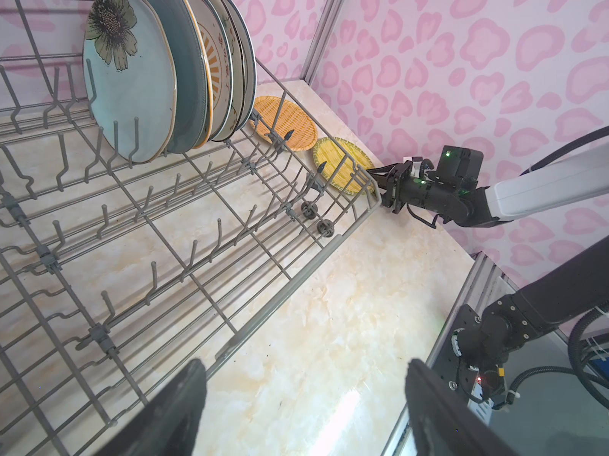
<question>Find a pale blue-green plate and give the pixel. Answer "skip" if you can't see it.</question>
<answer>129,86</answer>
